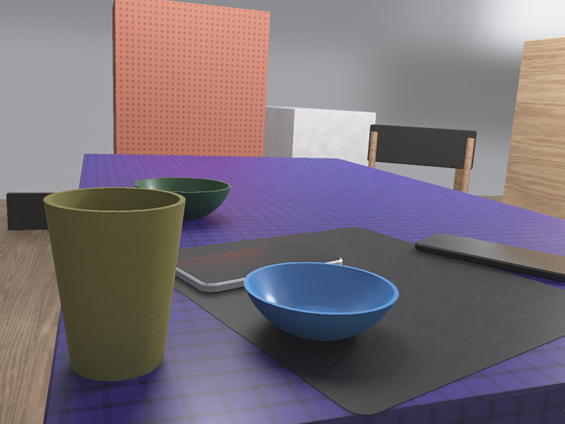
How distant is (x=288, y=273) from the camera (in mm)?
414

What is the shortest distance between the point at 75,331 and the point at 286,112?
8.296 feet

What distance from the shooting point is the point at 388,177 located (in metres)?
1.218

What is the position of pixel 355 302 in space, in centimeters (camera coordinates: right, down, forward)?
(5.4, 6.7, 39.8)

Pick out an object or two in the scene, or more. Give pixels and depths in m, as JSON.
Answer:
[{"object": "cup", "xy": [115, 275], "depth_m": 0.273}, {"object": "phone", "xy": [243, 263], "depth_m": 0.485}, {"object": "bowl", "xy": [193, 200], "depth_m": 0.652}]

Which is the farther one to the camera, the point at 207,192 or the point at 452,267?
the point at 207,192

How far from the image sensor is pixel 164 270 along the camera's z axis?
29.0 centimetres

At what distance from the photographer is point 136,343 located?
290 mm

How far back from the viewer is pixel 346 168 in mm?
1340

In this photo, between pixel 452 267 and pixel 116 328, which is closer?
pixel 116 328

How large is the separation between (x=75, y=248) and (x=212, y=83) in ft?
5.788

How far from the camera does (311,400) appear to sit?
28.3 cm

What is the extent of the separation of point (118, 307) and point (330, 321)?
0.123m

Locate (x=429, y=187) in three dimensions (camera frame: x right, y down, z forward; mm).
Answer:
(297, -49, 1087)

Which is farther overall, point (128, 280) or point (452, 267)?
point (452, 267)

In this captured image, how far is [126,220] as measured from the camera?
26.6 centimetres

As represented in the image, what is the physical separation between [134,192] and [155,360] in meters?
0.101

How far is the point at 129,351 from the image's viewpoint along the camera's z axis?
28.9 cm
